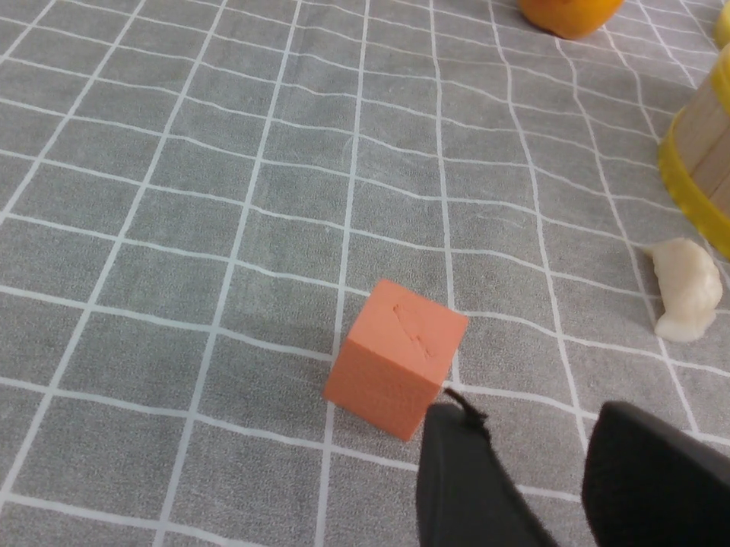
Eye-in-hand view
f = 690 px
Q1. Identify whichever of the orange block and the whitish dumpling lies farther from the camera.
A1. the whitish dumpling

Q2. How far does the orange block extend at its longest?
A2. approximately 4.8 cm

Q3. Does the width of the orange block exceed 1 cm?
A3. yes

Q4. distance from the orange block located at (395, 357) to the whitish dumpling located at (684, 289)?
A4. approximately 16.8 cm

